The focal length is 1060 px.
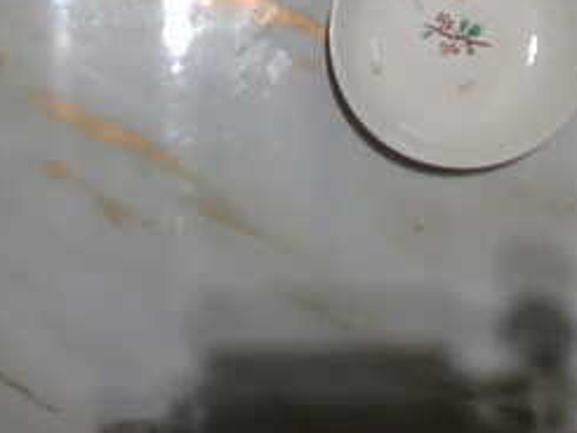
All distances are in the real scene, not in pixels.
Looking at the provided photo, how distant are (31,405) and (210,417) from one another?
0.237 ft

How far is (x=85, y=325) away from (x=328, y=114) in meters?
0.130

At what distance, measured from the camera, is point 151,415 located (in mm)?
429

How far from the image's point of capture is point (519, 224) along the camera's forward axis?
43.8 centimetres

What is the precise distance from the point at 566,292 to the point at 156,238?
16.6cm

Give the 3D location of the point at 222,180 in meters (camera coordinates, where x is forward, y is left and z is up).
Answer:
(0.427, 0.026, 0.015)

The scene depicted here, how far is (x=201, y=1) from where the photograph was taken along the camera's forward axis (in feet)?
1.382

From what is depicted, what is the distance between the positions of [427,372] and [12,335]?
16.8cm

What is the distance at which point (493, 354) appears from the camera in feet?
1.446

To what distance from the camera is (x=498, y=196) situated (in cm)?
43.6

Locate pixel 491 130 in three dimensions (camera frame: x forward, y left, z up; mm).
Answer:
(423, -79, 34)

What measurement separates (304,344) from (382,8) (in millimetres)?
137

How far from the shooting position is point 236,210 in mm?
428

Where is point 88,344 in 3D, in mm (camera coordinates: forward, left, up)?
(426, 81, -52)

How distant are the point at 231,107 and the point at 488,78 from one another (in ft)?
0.332

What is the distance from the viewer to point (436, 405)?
440mm

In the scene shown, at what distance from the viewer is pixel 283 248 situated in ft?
1.412

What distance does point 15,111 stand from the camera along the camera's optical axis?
41.7cm
